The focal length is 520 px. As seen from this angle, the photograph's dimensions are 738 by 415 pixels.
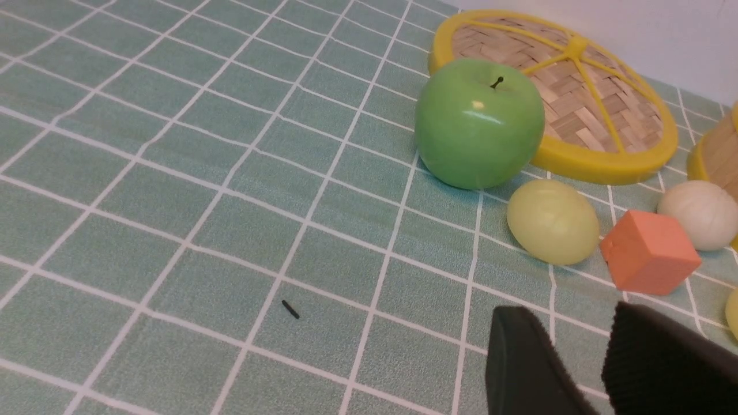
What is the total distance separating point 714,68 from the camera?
20.44 inches

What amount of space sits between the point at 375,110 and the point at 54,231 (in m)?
0.213

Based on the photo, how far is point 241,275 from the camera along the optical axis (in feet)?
0.799

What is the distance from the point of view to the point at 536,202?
0.295m

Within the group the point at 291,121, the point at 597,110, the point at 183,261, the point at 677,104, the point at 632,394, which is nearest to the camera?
the point at 632,394

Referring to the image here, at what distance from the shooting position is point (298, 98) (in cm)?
35.1

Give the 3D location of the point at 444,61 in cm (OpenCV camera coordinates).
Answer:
(5.5, -11.7, 40.0)

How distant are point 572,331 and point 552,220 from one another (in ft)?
0.198

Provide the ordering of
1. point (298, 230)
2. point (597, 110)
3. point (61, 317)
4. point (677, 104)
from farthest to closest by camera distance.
point (677, 104), point (597, 110), point (298, 230), point (61, 317)

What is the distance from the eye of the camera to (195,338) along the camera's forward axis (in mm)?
217

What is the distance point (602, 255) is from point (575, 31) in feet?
0.943

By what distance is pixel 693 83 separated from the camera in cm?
53.5

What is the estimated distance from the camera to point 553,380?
8.8 cm

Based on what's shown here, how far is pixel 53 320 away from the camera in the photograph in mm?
205

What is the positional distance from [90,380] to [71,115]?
0.509 feet

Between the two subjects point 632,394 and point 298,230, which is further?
point 298,230

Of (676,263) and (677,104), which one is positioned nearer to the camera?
(676,263)

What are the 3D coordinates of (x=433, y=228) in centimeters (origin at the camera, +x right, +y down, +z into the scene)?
(3.6, 0.8, 30.3)

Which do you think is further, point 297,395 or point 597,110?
point 597,110

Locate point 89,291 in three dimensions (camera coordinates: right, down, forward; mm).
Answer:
(-117, 32, 217)

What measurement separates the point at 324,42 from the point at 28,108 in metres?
0.213

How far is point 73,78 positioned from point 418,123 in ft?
0.663

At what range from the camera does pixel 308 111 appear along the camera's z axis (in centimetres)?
34.4
